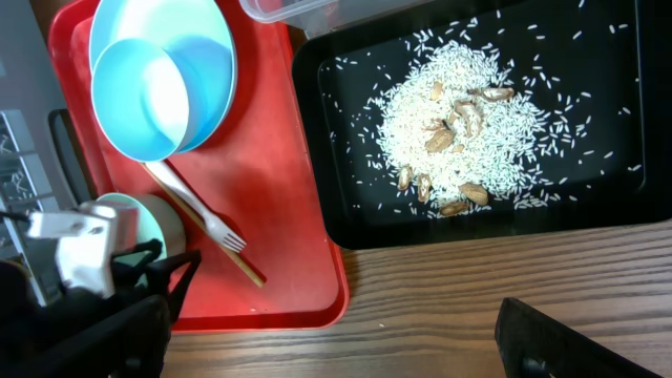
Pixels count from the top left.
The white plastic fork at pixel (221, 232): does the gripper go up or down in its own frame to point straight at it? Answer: down
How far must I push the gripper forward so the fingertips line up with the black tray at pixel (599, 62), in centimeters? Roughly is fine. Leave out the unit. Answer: 20
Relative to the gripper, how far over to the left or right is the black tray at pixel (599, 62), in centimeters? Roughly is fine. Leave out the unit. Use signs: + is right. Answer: +20
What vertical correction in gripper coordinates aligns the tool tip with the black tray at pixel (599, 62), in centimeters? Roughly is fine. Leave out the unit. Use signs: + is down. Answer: -5
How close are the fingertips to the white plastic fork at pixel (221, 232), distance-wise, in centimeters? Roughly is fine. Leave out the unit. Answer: 32
